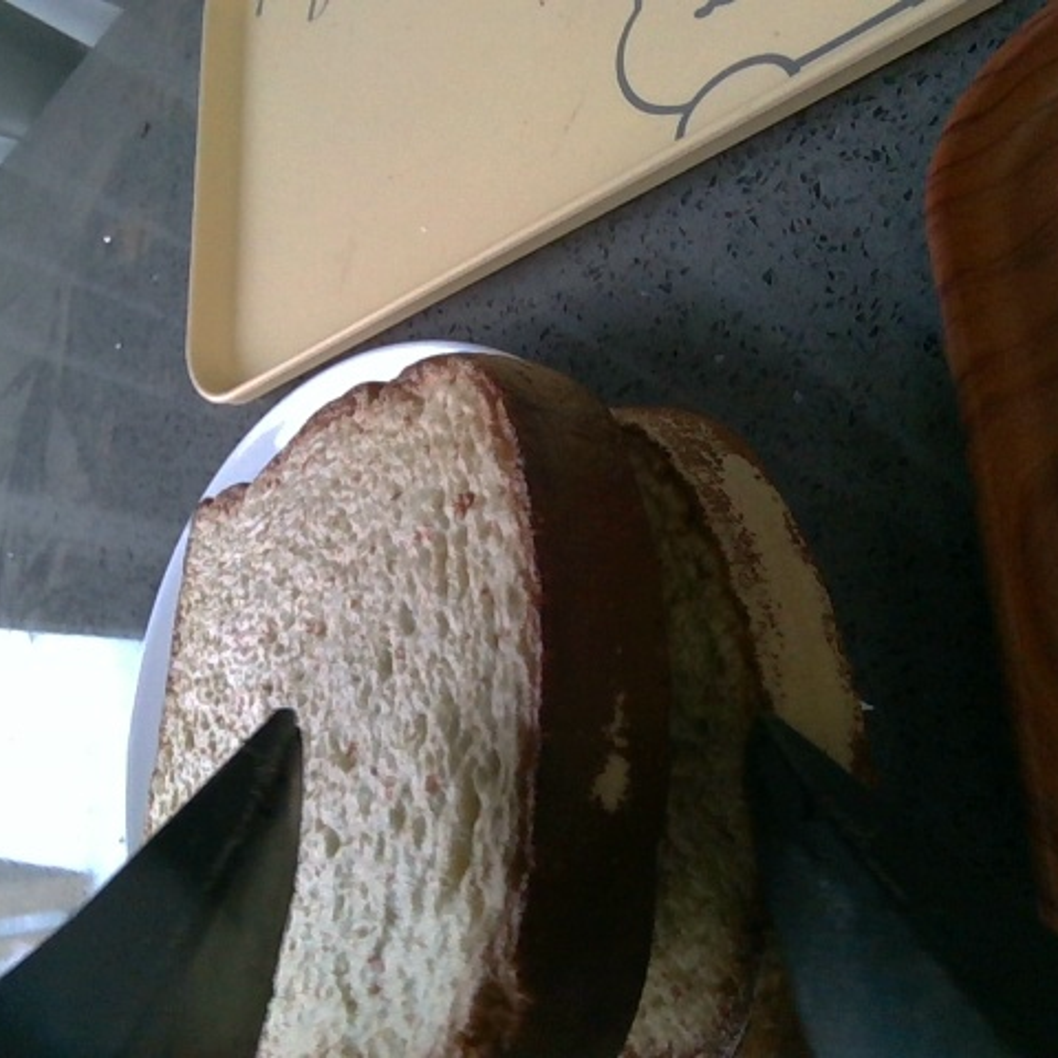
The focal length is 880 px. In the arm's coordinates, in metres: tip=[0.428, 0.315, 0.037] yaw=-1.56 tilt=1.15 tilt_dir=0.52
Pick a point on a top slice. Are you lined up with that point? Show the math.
Top slice: pixel (382, 706)
Where the gripper would land if lowered straight down: (517, 736)
Offset right in the picture ≈ -0.022 m
Offset up in the picture ≈ 0.006 m
Picture right, in the arm's axes = (cos(yaw), sin(yaw)) = (cos(-1.56), sin(-1.56)) = (0.011, -1.000)
Picture up, in the arm's axes = (-sin(yaw), cos(yaw)) = (1.000, 0.011)
Move = offset right * picture right + offset up * picture up = -0.022 * (0.011, -1.000) + 0.006 * (1.000, 0.011) = (0.006, 0.022) m
Goal = tip + move = (0.428, 0.315) + (0.006, 0.022) = (0.434, 0.337) m
Length of the move = sqrt(0.006^2 + 0.022^2) = 0.023 m
Lined up (within 0.02 m)? 0.023 >= 0.02, so no
